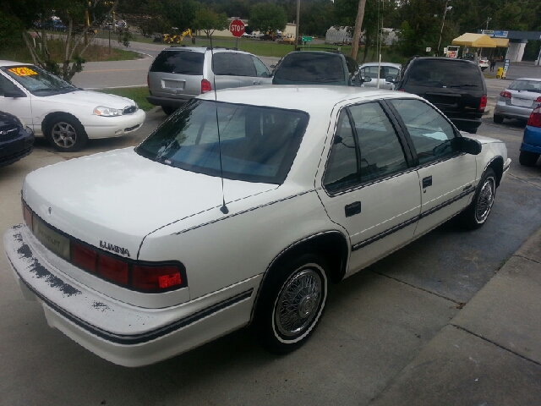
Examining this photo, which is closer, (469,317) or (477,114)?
(469,317)

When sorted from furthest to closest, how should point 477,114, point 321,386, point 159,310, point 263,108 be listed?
1. point 477,114
2. point 263,108
3. point 321,386
4. point 159,310

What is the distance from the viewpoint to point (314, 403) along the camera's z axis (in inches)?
113

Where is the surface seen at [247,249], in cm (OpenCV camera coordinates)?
(-12, 25, 270)

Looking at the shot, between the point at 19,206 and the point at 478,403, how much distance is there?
5.04m

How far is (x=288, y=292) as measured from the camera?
3.14 meters

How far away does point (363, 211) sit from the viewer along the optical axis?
348 centimetres

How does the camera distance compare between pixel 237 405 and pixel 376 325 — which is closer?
pixel 237 405

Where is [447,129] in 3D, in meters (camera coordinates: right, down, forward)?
(1.67, -0.69, 4.76)

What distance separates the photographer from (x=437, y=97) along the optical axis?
1020 centimetres

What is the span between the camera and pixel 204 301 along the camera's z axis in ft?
8.46

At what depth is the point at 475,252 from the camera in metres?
5.06

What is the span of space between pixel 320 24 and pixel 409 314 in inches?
2205

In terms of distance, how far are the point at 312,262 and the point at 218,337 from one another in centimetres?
79

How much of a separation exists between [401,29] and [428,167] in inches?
1060

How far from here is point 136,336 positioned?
93.9 inches

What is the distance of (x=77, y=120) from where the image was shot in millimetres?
8359

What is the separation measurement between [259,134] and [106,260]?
136 centimetres

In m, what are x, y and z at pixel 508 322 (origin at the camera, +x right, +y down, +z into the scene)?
(1.77, 0.89, 3.74)

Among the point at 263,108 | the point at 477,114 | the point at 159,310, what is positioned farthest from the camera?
the point at 477,114

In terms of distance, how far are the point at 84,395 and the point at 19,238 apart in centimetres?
111

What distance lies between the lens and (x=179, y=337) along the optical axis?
8.29 ft
